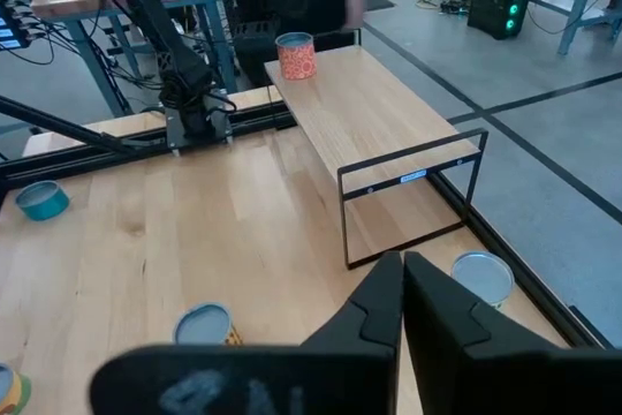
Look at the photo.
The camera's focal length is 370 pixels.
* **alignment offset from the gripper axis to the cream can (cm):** right by 12 and down by 17
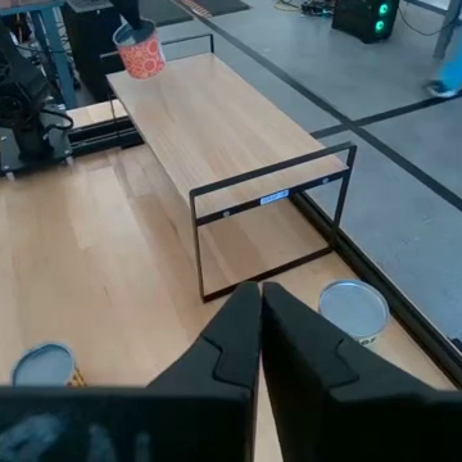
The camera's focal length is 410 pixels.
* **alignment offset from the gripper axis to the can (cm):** right by 12 and down by 17
